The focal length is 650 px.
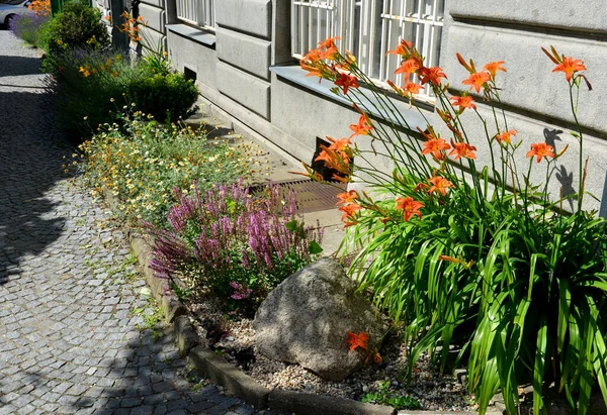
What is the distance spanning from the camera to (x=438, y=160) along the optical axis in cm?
338

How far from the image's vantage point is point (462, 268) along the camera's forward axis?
3.25 meters

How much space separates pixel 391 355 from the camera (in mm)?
3646

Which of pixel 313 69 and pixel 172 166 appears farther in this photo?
pixel 172 166

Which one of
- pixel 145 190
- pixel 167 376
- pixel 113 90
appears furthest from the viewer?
pixel 113 90

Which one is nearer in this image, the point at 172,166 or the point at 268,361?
the point at 268,361

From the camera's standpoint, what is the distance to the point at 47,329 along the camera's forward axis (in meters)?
4.33

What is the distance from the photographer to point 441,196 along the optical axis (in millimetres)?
3469

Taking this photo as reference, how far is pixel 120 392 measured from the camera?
3.62m

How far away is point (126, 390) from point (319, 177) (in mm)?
1602

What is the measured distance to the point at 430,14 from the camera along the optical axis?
5285mm

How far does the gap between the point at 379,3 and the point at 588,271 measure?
3600 mm

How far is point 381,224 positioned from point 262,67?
4596mm

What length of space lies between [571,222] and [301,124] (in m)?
4.34

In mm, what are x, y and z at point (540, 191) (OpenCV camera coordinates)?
(1449, -99, 3986)

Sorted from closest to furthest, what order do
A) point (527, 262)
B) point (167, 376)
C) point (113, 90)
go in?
point (527, 262) → point (167, 376) → point (113, 90)

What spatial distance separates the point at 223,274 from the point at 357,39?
3.13 m

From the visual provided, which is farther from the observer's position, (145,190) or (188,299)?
(145,190)

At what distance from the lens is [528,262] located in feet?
10.4

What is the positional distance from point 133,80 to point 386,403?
22.4 ft

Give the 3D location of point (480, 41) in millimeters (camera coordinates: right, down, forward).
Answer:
(1155, -1085, 4270)

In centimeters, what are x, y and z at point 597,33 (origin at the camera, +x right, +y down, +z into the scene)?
(158, -93, 350)

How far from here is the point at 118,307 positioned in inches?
181
